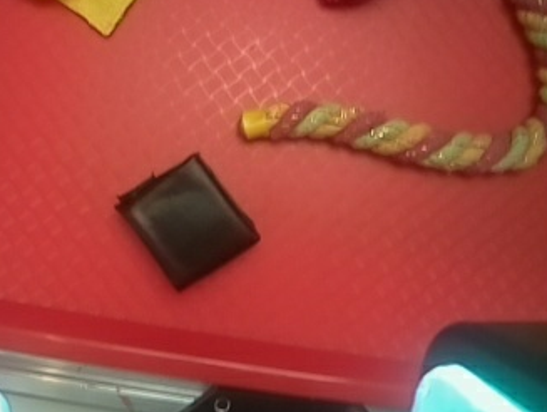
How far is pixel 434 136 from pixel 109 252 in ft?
0.510

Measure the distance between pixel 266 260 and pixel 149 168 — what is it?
6.8cm

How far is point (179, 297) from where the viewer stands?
0.827 feet

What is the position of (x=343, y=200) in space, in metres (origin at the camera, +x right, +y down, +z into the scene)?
(0.032, -0.003, 0.261)

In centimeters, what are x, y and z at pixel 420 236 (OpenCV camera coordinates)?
(6.8, 1.4, 26.6)

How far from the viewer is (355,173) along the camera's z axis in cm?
26.1

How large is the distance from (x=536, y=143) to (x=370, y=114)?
7.9cm

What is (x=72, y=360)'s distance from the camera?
0.780ft

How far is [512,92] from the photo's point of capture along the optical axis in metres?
0.271

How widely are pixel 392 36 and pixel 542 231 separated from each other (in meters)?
0.116

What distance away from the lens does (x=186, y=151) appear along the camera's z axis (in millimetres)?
251

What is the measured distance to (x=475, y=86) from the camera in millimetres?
269

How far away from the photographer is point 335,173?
260mm

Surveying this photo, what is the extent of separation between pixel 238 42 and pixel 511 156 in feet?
0.441

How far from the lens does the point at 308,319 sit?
0.260 metres

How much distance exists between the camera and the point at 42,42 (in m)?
0.242

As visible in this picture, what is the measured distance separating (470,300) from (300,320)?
0.264 feet

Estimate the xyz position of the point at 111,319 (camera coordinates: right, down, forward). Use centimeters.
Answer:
(-7.3, 5.2, 24.8)
